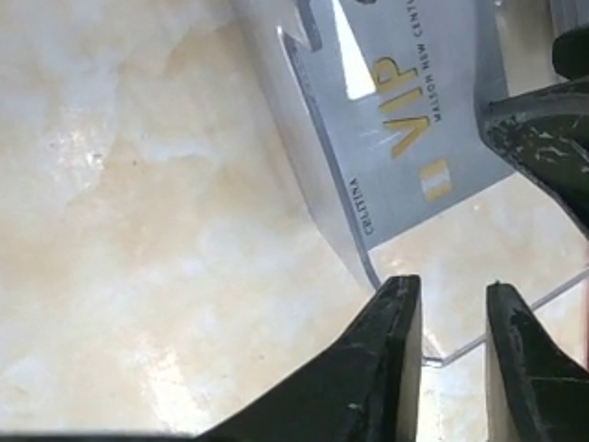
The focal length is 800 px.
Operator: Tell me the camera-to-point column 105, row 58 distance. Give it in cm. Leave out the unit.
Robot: 18
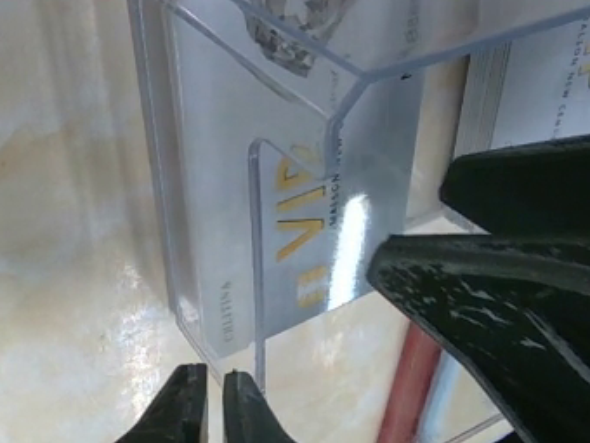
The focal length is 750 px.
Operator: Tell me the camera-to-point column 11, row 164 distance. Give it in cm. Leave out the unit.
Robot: 14
